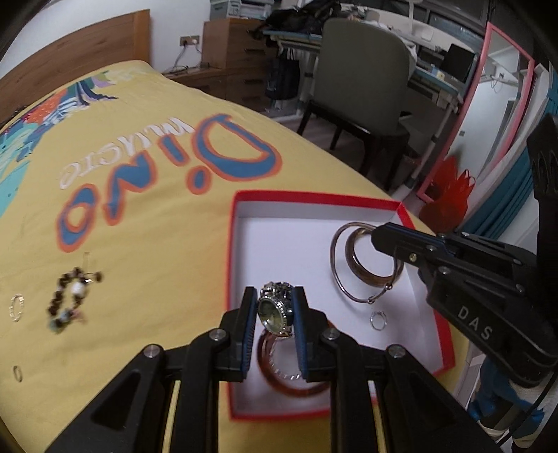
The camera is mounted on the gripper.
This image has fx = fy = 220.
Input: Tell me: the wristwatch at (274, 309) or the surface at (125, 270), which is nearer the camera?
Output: The wristwatch at (274, 309) is nearer.
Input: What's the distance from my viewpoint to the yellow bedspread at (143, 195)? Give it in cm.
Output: About 23.2 centimeters from the camera.
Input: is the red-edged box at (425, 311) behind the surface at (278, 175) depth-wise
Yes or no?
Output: No
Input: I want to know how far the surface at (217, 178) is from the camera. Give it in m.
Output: Estimated at 0.269 meters.
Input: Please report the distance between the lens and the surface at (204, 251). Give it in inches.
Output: Maybe 8.1 inches.
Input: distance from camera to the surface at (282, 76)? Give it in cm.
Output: I'd estimate 125.8 centimeters.
